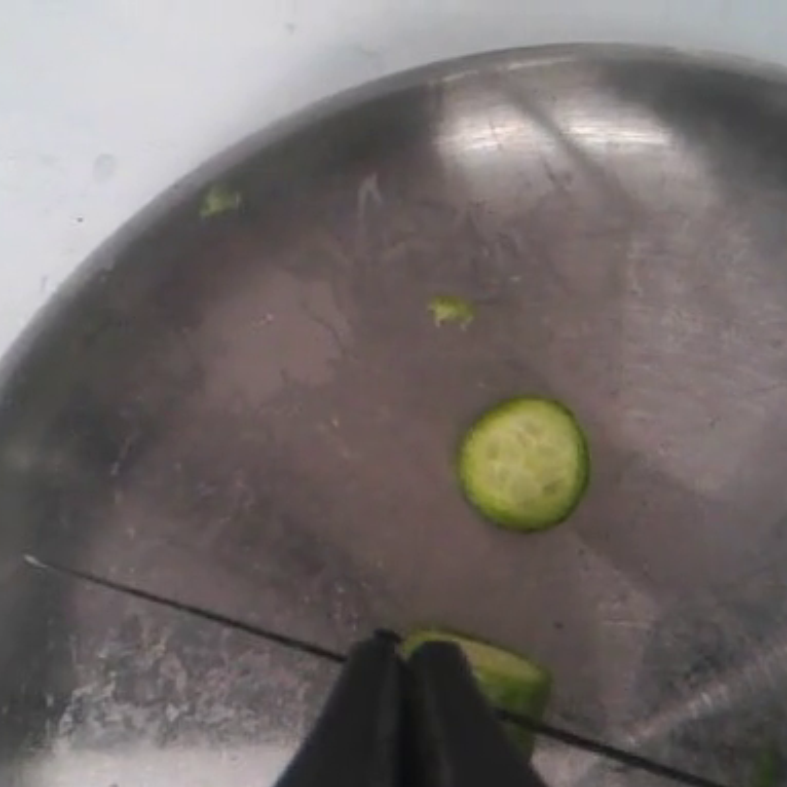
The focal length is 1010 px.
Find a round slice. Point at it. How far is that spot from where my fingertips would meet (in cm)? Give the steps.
Where the fingertips would meet: at (405, 716), depth ≈ 12.0 cm
Round slice: at (525, 467), depth ≈ 19.2 cm
Forward = object depth - fingertip depth = 19.2 - 12.0 = 7.2 cm
Right of the fingertips ≈ 2.4 cm
Down from the fingertips ≈ -2.8 cm
Total distance = √(forward² + right² + down²) = √(7.2² + 2.4² + (-2.8)²) = 8.1 cm
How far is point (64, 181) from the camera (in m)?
0.196
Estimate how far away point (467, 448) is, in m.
0.193
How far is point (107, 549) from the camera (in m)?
0.187
